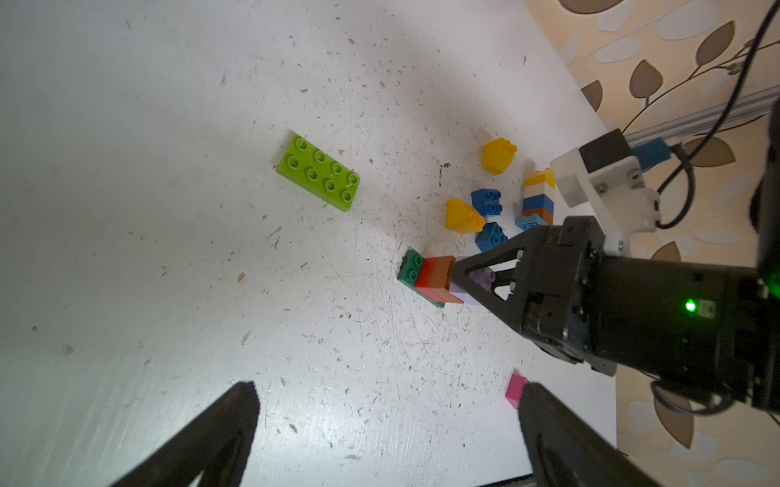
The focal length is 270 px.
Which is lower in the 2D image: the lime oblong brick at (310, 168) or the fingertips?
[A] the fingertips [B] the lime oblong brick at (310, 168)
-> [A]
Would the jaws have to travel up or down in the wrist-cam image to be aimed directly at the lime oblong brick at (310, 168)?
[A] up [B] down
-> [A]
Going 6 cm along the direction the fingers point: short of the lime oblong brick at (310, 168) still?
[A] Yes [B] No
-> [A]
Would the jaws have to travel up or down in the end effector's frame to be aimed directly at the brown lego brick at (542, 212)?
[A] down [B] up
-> [A]
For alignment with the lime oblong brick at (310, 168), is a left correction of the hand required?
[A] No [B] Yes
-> [B]
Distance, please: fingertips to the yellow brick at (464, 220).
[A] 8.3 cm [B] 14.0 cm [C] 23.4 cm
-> [C]
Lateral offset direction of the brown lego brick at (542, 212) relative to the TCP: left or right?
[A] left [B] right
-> [B]
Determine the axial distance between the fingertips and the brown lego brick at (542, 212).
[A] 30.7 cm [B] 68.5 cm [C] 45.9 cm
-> [A]
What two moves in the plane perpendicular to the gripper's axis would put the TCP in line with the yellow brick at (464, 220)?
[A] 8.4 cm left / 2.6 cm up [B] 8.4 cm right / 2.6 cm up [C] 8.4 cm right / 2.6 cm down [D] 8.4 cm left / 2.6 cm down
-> [C]
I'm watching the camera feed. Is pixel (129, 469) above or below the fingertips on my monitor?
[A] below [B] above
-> [A]
